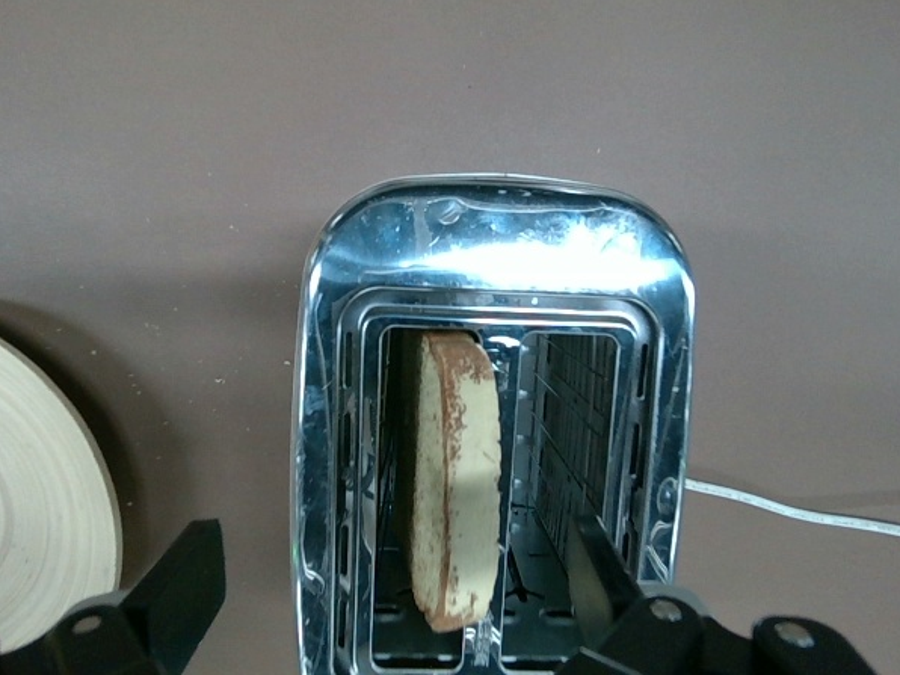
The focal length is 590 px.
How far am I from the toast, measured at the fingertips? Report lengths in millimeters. About 24 millimeters
